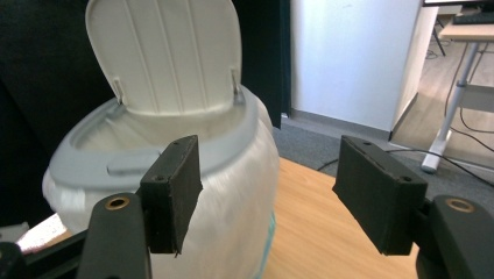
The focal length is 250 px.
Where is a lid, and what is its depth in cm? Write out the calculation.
Position in the image: (166, 42)
Opposite edges: (97, 57), (240, 57)
Size in pixels = 240 - 97 = 143 px
Physical size ≈ 16.6 cm
Depth = focal length × physical size / size in pixels = 250 × 16.6 / 143 = 29.0 cm
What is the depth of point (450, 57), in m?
2.943
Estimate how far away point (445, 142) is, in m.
1.505
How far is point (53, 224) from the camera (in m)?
1.036
